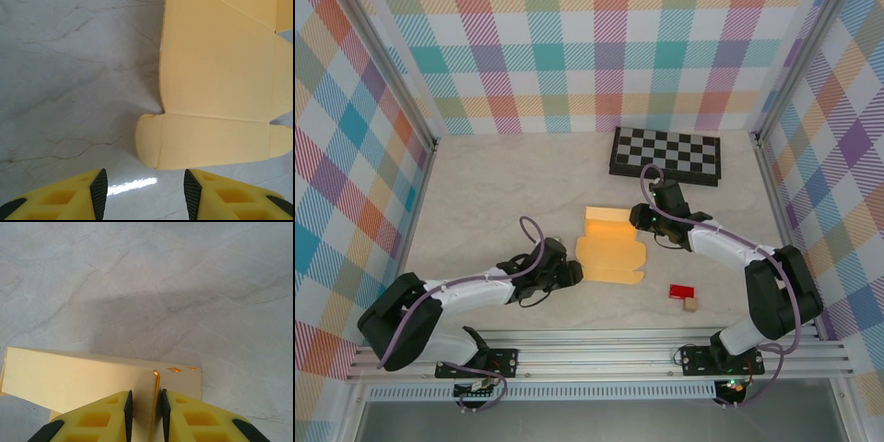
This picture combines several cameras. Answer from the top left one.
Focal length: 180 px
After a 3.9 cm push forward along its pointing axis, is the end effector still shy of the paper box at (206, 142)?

yes

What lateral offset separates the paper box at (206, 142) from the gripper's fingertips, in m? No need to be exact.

0.05 m to the right

